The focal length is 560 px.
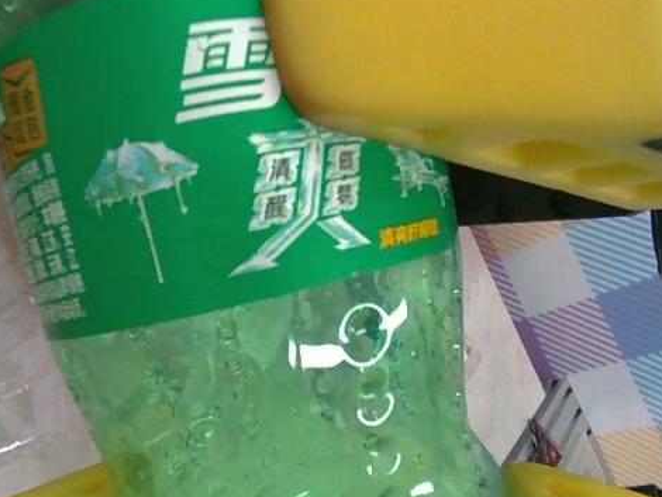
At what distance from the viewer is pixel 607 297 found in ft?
2.19

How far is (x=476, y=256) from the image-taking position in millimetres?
651

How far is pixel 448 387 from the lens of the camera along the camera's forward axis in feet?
0.24

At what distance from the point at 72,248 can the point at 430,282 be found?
4.3 cm

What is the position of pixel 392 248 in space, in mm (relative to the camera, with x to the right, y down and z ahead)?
(7, 0, 65)

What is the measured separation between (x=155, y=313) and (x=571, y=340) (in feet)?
2.38

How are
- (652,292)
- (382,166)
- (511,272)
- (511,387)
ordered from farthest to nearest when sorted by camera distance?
(511,272) > (652,292) > (511,387) > (382,166)

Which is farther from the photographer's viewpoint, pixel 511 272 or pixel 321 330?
pixel 511 272

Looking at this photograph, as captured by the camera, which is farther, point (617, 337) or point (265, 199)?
point (617, 337)

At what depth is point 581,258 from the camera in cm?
67.6

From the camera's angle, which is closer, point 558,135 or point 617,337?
point 558,135

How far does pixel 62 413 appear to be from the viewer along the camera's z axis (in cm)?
25.2

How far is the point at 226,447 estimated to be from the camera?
0.207 ft

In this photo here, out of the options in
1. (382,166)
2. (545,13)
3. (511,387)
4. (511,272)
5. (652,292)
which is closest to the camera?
(545,13)

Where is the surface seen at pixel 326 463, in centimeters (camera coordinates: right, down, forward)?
(-0.1, 2.5, 6.4)

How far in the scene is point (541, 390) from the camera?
64.4 centimetres

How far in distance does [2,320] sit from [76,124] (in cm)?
23.2

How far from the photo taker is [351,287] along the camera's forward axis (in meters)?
0.06

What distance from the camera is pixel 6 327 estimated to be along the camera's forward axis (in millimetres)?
249

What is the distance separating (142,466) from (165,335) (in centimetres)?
1.9

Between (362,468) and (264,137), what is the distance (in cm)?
4.0

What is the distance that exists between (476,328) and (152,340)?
55.7 centimetres

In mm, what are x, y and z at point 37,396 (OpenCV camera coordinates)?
(-135, 68, 247)
